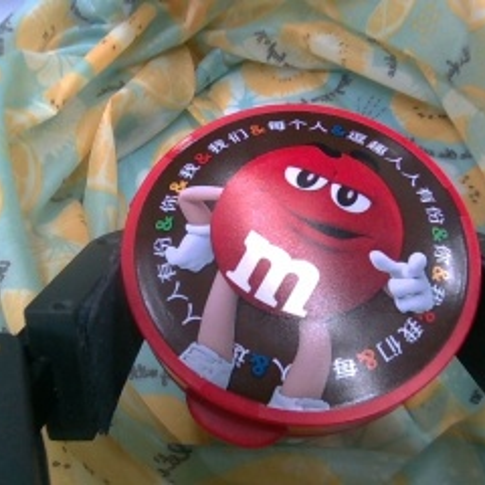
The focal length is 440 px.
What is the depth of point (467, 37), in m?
0.143
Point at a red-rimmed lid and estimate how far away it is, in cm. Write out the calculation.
Position in the image: (300, 261)
Endpoints: (147, 342), (453, 190)
Span in the image = √((453 - 147)² + (342 - 190)²) = 342 px
Physical span ≈ 6.4 cm
Depth = focal length × physical span / span in the image = 440 × 6.4 / 342 = 8.2 cm
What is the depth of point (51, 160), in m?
0.168
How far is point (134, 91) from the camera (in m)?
0.189
